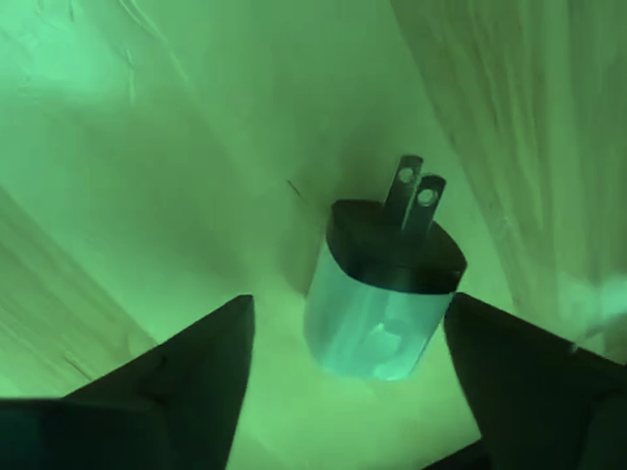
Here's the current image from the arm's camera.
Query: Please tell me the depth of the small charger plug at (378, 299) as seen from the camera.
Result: Its depth is about 9.2 cm.
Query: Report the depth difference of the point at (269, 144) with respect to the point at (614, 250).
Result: -5.3 cm, approximately.
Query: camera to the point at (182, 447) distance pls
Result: The depth is 6.4 cm.
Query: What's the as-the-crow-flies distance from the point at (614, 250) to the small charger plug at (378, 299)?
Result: Roughly 11.4 cm.
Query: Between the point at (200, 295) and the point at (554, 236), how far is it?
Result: My estimate is 11.6 cm.
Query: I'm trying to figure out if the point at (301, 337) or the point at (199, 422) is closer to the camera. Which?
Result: That's the point at (199, 422).
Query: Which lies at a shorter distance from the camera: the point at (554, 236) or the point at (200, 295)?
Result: The point at (200, 295) sits closer.
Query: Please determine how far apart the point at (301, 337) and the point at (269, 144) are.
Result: Somewhere around 6.3 cm.
